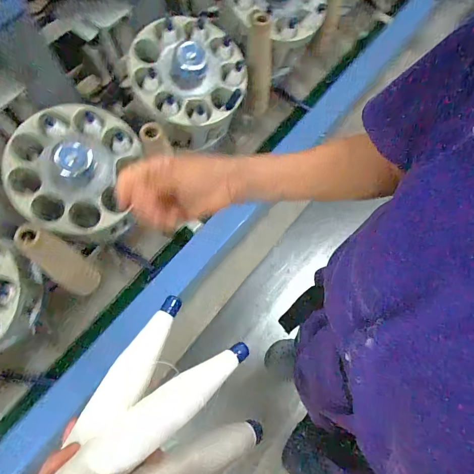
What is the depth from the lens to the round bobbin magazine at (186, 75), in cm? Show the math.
Edges: (186, 16), (186, 150)
True span across the line of sight ≈ 27.4 cm
Span in pixels = 150 - 16 = 134 px
Focal length ≈ 350 px
Distance = focal length * true span / span in pixels = 350 * 27.4 / 134 = 71.6 cm
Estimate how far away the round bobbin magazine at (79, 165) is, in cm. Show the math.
Edges: (2, 155), (142, 155)
True span across the line of sight ≈ 25.4 cm
Span in pixels = 142 - 2 = 140 px
Distance = focal length * true span / span in pixels = 350 * 25.4 / 140 = 63.5 cm
